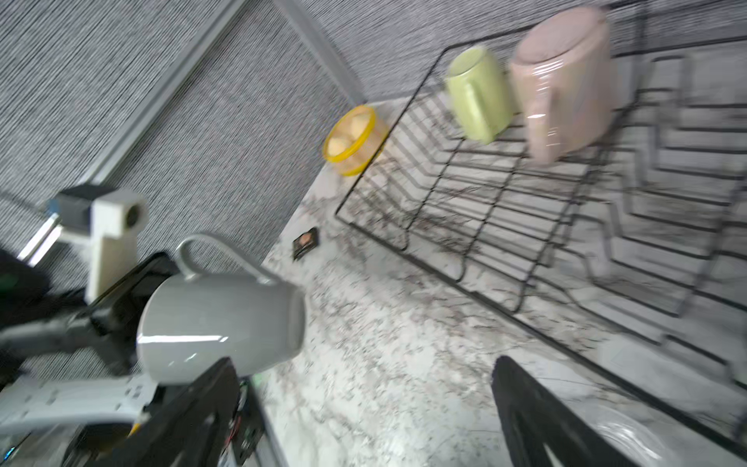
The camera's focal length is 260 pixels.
1. how much do i slide the jaws over and up or down so they're lined up on the light green mug
[meters]
right 0.152 m, then up 0.086 m
2. In the approach direction, what's the distance between the fingertips and the light green mug? [meters]
0.333 m
